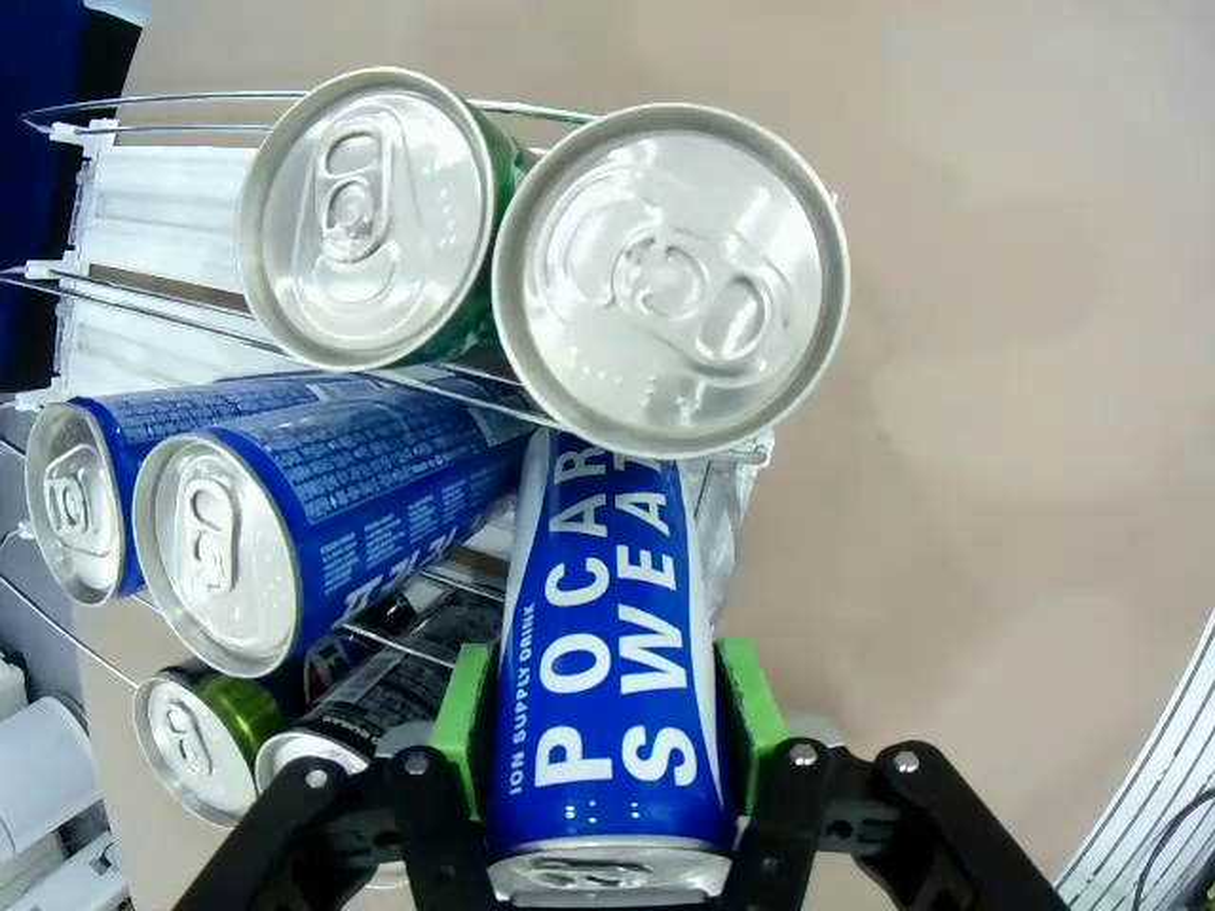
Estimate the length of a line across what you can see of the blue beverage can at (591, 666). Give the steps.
True size ≈ 4.1 cm
Endpoints: (501, 664), (712, 669)
Size in the image = sqrt((712 - 501)^2 + (669 - 664)^2) = 211 px
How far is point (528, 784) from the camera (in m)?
0.105
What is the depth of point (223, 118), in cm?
24.3
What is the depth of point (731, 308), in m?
0.093
